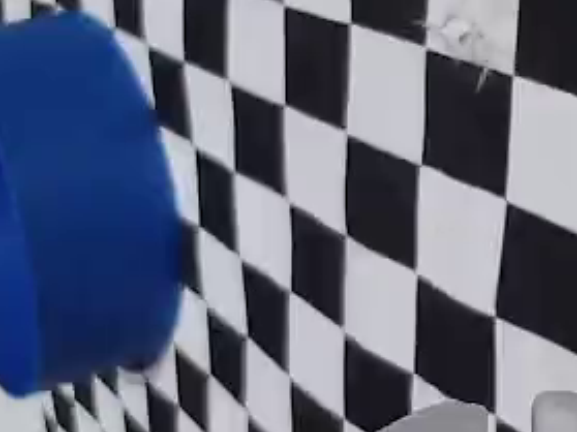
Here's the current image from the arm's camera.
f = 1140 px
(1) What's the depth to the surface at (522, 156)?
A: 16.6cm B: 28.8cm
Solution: A
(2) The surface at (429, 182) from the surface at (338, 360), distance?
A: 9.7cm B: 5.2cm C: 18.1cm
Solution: B
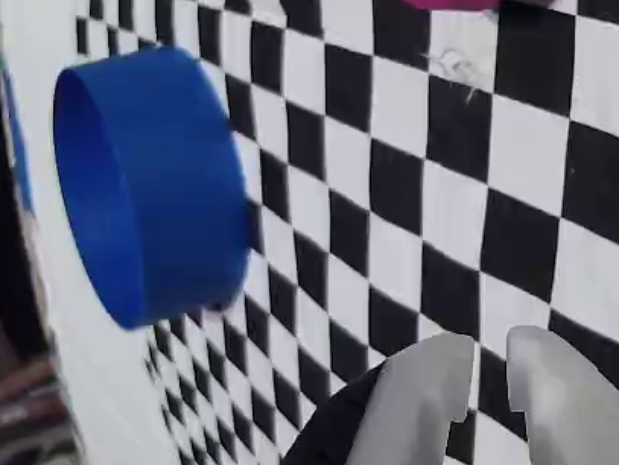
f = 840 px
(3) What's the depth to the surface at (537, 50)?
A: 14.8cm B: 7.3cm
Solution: A
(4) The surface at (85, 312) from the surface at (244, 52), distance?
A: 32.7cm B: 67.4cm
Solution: A
